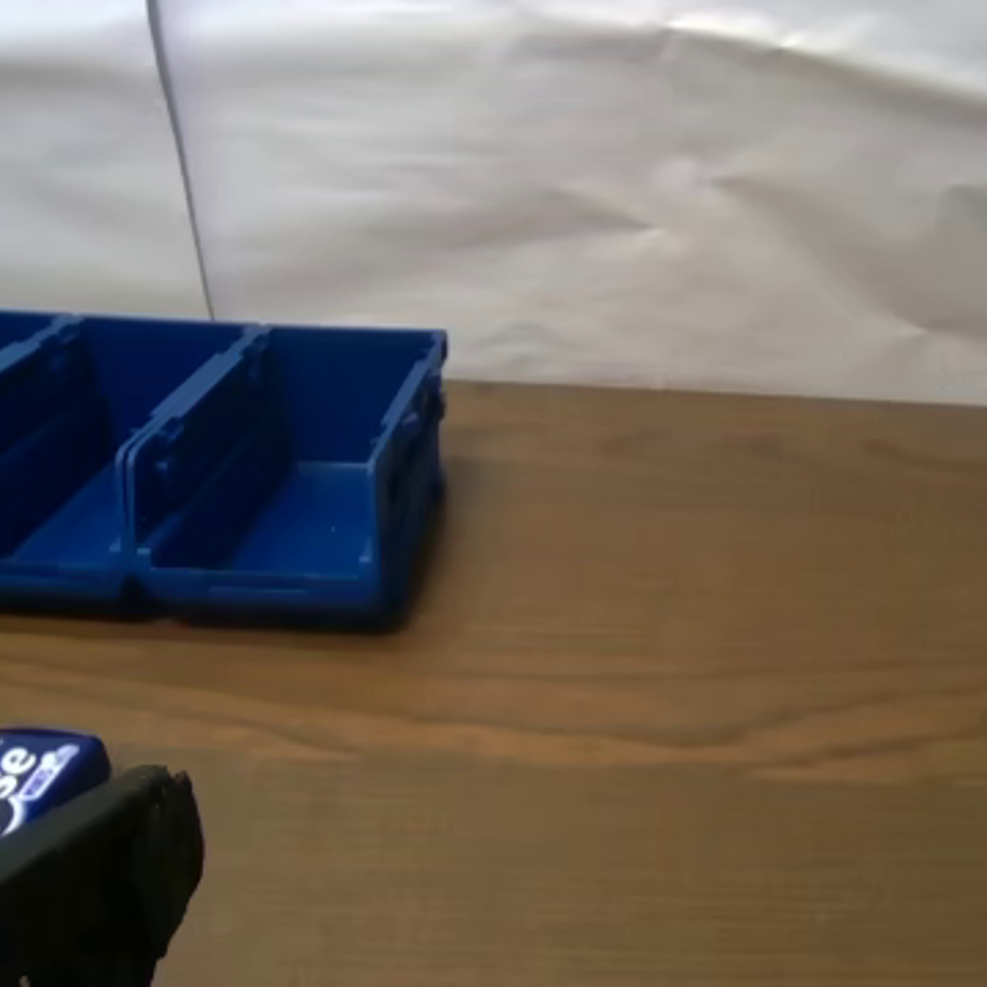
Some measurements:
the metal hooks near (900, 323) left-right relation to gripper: not in frame
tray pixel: (300, 535)
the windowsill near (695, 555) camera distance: windowsill not found
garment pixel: can't see any garment
